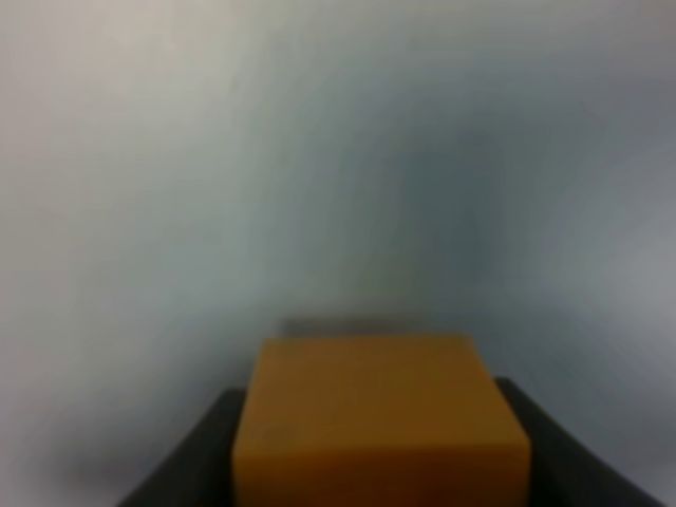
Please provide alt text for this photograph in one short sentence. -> A close view of an orange-brown block at the bottom of the frame, against a blurred grey background.
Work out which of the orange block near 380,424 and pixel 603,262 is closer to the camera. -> Looks like the orange block near 380,424.
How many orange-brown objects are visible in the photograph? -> There is one orange-brown object visible.
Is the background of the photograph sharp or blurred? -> Blurred.
